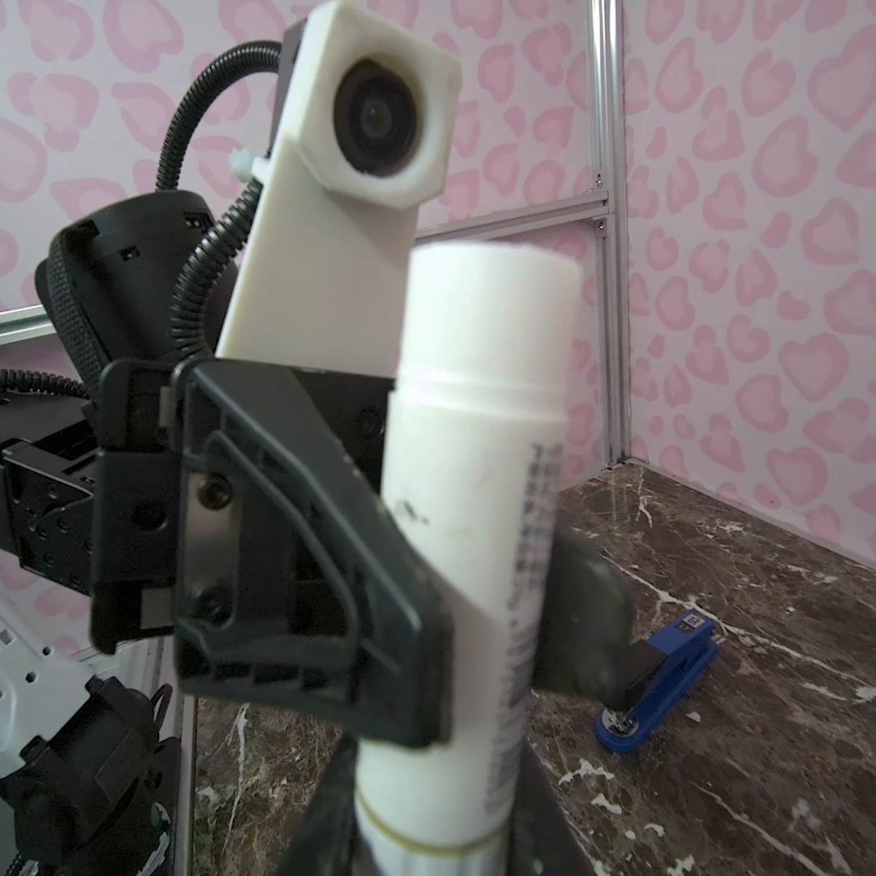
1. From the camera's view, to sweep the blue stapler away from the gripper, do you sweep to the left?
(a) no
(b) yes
a
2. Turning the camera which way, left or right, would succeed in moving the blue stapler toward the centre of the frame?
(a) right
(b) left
a
